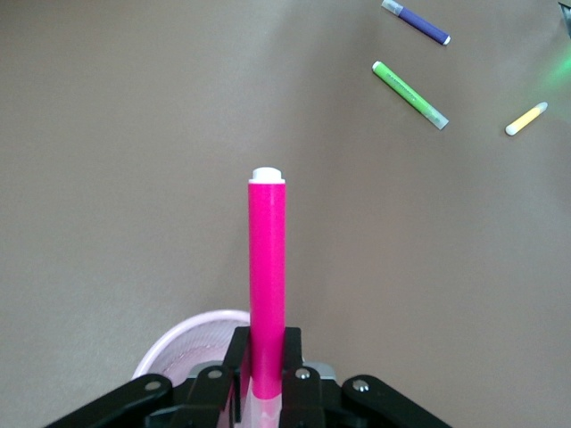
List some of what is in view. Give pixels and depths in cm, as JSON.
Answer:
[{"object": "purple marker", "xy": [416, 22], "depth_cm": 57.4}]

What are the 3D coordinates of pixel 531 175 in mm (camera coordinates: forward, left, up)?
(480, -340, 60)

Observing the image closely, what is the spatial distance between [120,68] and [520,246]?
1.616ft

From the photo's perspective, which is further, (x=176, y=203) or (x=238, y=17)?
(x=238, y=17)

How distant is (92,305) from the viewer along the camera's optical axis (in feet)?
0.814

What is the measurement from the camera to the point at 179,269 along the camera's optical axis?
0.279 metres

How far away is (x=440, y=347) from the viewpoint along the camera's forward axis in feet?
1.025

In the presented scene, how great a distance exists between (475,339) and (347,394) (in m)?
0.279

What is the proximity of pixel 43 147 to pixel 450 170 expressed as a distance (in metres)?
0.437

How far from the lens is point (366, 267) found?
1.085ft

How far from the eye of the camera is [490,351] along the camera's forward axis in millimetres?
325

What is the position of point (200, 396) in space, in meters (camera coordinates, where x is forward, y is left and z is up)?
(0.103, 0.026, -0.053)

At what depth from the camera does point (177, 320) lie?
0.260 metres

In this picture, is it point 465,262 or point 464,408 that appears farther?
point 465,262

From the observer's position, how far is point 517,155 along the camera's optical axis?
49.3 cm

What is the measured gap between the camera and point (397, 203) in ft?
1.251

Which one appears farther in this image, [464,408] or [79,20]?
[79,20]

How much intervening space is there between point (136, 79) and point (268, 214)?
311 mm
